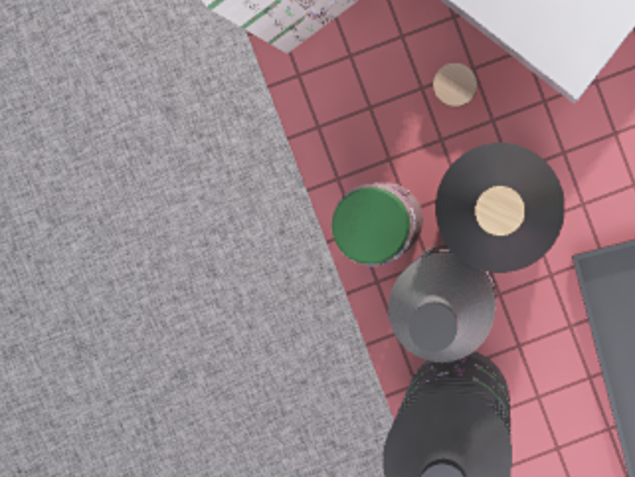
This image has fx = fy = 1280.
From the camera's point of view, which is nearer: the surface at (634, 151) or the bottle at pixel (499, 206)? -> The bottle at pixel (499, 206)
Is it more than 2ft from the camera to the surface at (453, 6)? Reply YES or NO. -> YES
For the log: distance between the surface at (634, 151) and the surface at (198, 361)? -> Approximately 3.7ft
I'd like the distance from the camera to the surface at (127, 464). -> Approximately 6.9ft
Depth check: is the surface at (198, 361) in front of the surface at (440, 94) from the camera's point of view? Reply YES or NO. -> NO
If you measured straight from the surface at (14, 388) to the bottle at pixel (499, 206) with a ruler, what would you get? -> Approximately 4.9ft
Estimate depth: the surface at (14, 388). -> Approximately 7.0ft
